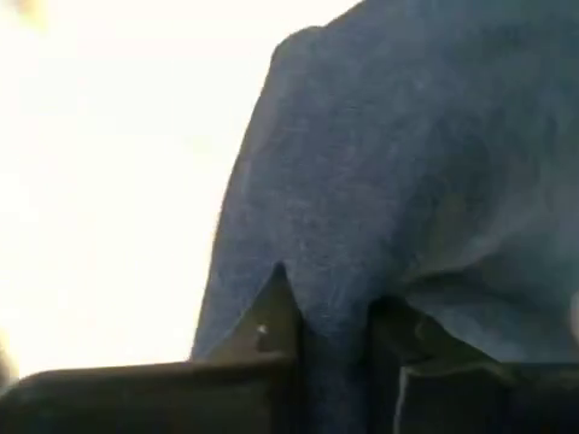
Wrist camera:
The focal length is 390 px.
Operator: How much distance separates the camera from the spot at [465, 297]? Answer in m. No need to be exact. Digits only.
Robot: 0.14
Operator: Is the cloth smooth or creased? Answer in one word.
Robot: Creased
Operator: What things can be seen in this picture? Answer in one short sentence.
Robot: A piece of dark blue fabric, the dark jaws of a gripper and a bright white background.
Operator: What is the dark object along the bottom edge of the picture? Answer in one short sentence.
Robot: It is the gripper, with its two dark jaws pointing up into the view.
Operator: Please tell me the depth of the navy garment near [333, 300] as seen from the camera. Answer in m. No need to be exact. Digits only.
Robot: 0.08
